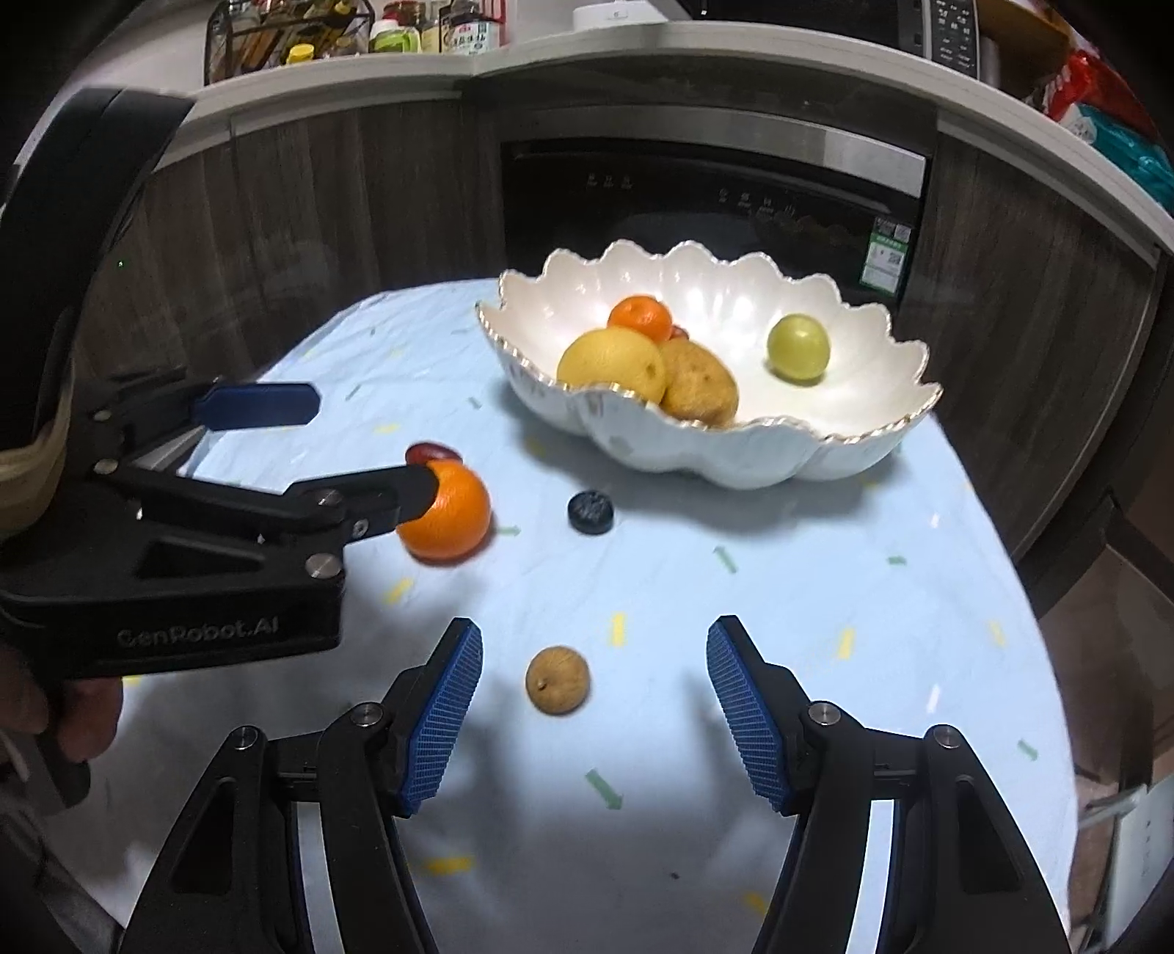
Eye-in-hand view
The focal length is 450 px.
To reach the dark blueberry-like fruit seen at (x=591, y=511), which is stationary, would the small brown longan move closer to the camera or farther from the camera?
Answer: farther
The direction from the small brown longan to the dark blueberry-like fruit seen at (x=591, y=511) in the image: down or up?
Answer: up
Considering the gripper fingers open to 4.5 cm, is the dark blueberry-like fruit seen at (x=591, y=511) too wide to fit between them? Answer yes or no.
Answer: no
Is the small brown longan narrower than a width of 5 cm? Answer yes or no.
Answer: yes
